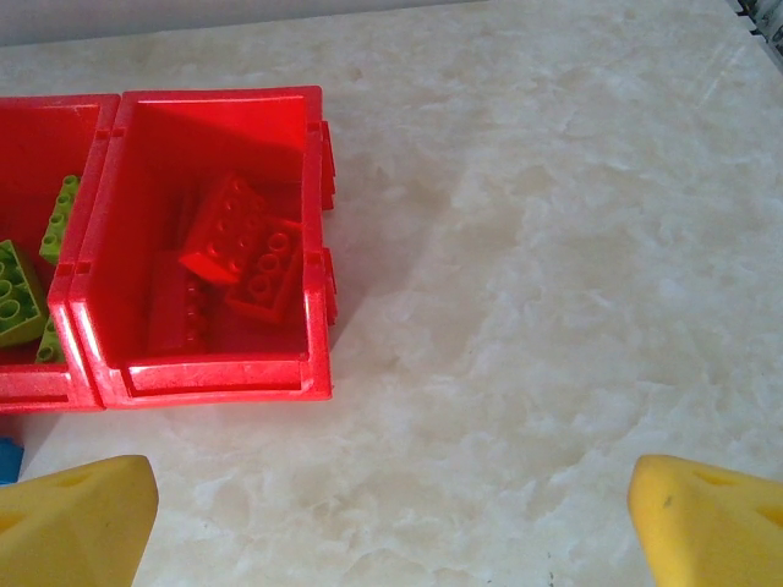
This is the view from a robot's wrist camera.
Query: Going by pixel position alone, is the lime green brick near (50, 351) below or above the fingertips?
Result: Above.
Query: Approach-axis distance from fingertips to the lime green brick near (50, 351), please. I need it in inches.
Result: 6.4 inches.
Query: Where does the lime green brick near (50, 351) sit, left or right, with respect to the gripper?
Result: Left.
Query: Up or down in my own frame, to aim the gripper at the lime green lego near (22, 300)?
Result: Down.
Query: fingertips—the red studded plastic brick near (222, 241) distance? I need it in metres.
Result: 0.218 metres.
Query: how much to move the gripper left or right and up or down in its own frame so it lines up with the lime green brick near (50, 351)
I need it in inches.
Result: 7.6 inches left, then 2.9 inches down.
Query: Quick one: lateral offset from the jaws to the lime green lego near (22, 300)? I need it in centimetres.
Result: 22.5 centimetres left.
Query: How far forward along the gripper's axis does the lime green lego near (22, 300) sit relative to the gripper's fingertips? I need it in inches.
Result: 7.6 inches.
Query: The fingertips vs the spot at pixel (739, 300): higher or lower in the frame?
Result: Lower.
